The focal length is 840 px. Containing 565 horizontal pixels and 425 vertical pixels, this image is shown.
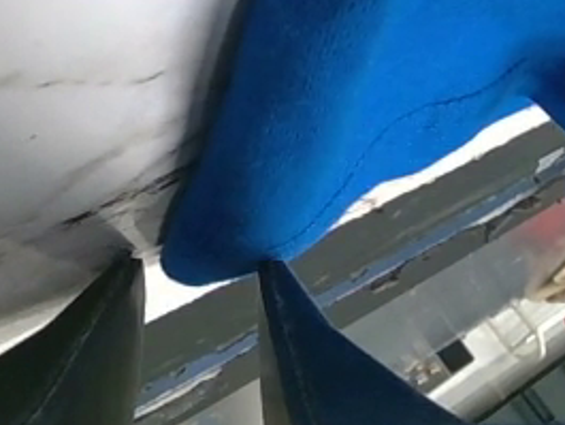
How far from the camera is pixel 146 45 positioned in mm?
93

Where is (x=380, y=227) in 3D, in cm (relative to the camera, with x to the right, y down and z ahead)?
(2.8, 0.4, 24.3)

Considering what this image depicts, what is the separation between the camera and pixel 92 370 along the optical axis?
0.328 ft

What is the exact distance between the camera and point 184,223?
0.450 feet

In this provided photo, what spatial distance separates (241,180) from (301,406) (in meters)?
0.047

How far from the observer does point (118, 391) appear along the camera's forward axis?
121 mm

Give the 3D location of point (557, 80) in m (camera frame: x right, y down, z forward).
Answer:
(0.052, -0.025, 0.162)

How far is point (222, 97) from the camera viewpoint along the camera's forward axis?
0.115 meters

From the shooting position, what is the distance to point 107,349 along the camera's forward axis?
111 mm

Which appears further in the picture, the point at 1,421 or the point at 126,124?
the point at 126,124

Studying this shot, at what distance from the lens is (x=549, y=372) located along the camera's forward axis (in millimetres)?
2694

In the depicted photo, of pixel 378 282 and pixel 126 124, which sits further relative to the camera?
pixel 378 282

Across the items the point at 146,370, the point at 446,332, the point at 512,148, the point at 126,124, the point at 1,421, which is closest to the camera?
the point at 1,421

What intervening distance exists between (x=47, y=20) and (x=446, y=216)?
221mm

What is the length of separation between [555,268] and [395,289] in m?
0.536

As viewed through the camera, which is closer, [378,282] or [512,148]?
[512,148]

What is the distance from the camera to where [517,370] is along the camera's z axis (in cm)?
268.9

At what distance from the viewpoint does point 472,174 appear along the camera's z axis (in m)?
0.256

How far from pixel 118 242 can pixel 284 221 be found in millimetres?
28

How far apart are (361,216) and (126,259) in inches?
3.61

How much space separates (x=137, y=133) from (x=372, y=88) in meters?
0.036

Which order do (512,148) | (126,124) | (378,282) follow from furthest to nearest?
(378,282) → (512,148) → (126,124)

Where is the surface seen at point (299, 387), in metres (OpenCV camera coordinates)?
(0.002, 0.018, 0.088)
